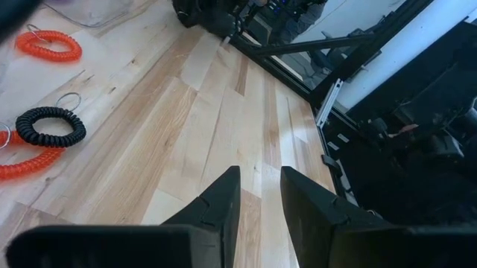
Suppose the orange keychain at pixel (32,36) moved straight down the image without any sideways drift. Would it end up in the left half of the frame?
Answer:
yes
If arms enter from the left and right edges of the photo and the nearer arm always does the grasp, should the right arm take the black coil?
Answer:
no
